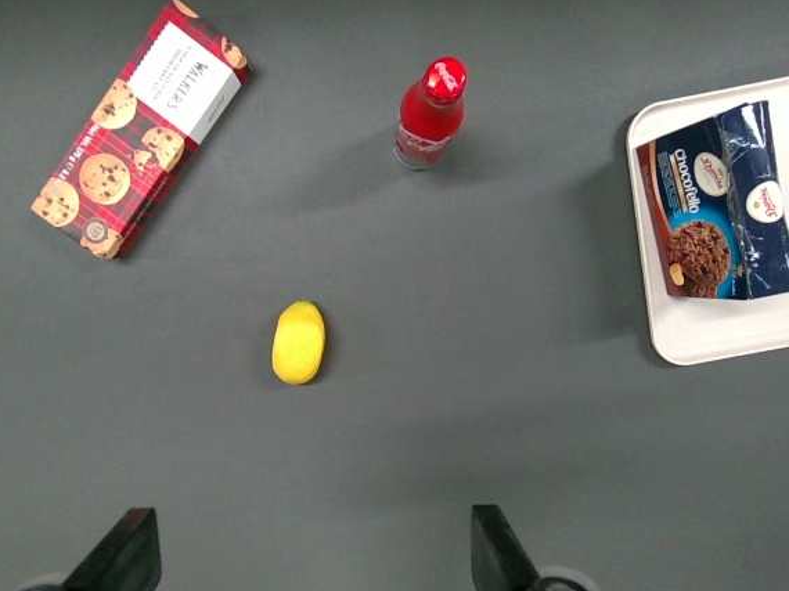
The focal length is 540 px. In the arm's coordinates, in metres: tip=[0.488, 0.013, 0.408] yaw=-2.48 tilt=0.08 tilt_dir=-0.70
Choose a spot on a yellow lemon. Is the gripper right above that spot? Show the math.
Yellow lemon: pixel (301, 342)
Where the gripper would land: (343, 352)
Offset right in the picture: about -0.039 m
Offset up in the picture: about 0.015 m
Picture right, in the arm's axes = (cos(yaw), sin(yaw)) = (cos(-2.48), sin(-2.48)) = (-0.789, -0.614)
Picture up, in the arm's axes = (-sin(yaw), cos(yaw)) = (0.614, -0.789)
Move = offset right * picture right + offset up * picture up = -0.039 * (-0.789, -0.614) + 0.015 * (0.614, -0.789) = (0.040, 0.012) m
Target = tip + move = (0.488, 0.013) + (0.040, 0.012) = (0.528, 0.025) m
Length of the move = sqrt(0.040^2 + 0.012^2) = 0.042 m
Lined up (within 0.02 m)? 0.042 >= 0.02, so no
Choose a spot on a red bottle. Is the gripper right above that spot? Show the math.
Red bottle: pixel (432, 112)
Where the gripper would land: (343, 352)
Offset right in the picture: about 0.069 m
Offset up in the picture: about 0.192 m
Picture right, in the arm's axes = (cos(yaw), sin(yaw)) = (cos(-2.48), sin(-2.48)) = (-0.789, -0.614)
Picture up, in the arm's axes = (-sin(yaw), cos(yaw)) = (0.614, -0.789)
Move = offset right * picture right + offset up * picture up = 0.069 * (-0.789, -0.614) + 0.192 * (0.614, -0.789) = (0.063, -0.194) m
Target = tip + move = (0.488, 0.013) + (0.063, -0.194) = (0.551, -0.181) m
Length of the move = sqrt(0.063^2 + (-0.194)^2) = 0.204 m
Lined up (within 0.02 m)? 0.204 >= 0.02, so no
